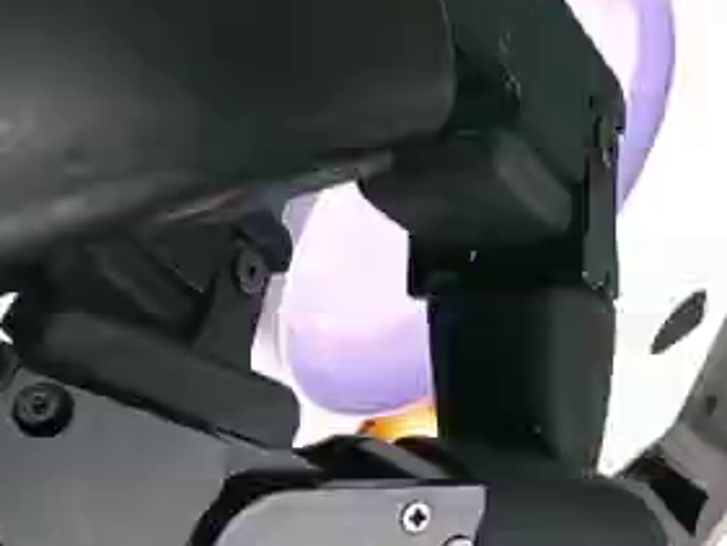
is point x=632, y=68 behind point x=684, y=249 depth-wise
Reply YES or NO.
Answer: NO.
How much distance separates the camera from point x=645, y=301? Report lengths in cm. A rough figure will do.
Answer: 62
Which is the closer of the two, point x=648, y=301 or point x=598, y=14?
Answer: point x=598, y=14
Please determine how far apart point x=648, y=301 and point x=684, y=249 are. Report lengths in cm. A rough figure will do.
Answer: 4
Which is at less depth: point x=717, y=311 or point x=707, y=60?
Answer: point x=707, y=60
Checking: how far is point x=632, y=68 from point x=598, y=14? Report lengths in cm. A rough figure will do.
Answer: 3
